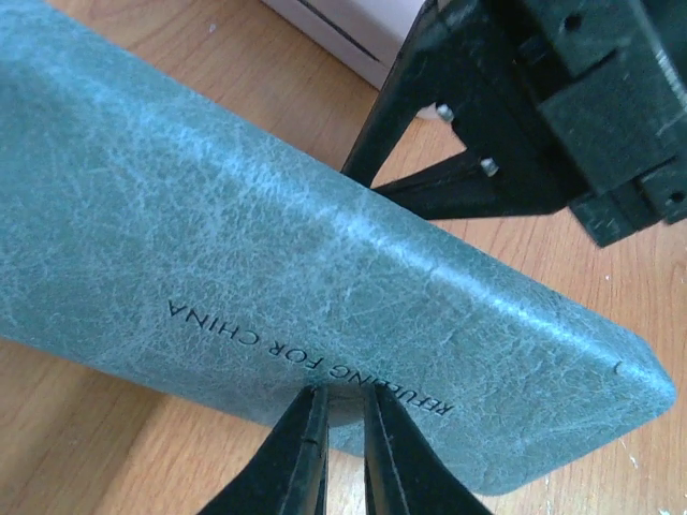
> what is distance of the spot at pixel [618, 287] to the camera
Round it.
25cm
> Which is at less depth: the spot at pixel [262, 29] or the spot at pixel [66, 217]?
the spot at pixel [66, 217]
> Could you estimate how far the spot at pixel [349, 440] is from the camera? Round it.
11cm
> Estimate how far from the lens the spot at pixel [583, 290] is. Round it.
24cm
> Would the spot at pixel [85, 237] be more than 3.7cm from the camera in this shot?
yep
